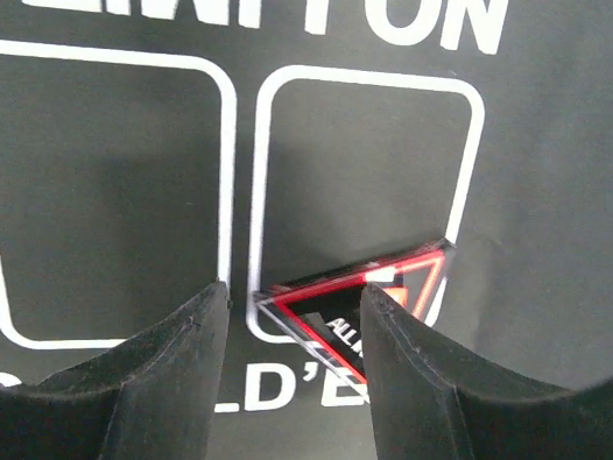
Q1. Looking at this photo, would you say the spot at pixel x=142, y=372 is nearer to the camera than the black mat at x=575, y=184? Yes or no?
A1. Yes.

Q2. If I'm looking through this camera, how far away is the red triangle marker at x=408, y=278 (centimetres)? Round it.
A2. 16 centimetres.

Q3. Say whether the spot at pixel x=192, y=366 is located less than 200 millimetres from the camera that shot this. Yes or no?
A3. Yes.

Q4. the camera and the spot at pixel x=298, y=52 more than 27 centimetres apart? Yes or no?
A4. No.

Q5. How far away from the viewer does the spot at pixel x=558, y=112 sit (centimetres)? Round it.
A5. 15 centimetres.

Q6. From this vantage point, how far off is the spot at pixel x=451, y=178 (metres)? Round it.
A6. 0.15 metres.

